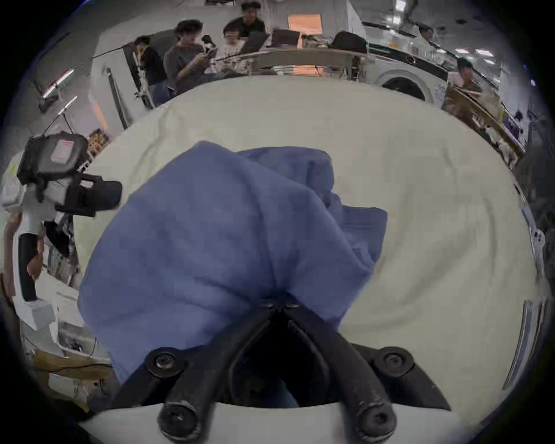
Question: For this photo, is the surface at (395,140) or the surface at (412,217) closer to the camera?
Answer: The surface at (412,217).

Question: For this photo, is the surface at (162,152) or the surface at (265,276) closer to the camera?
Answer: The surface at (265,276).

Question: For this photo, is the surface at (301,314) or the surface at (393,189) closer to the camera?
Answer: The surface at (301,314).

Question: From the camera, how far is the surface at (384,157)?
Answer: About 15.8 cm.

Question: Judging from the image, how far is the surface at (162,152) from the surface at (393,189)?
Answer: About 33.9 cm.

